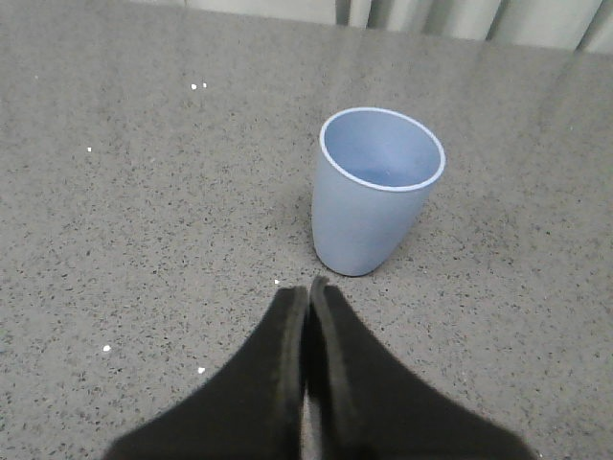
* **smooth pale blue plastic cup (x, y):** (375, 191)
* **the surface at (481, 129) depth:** 49.8 cm
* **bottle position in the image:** not in view
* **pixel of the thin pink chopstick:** no thin pink chopstick in view
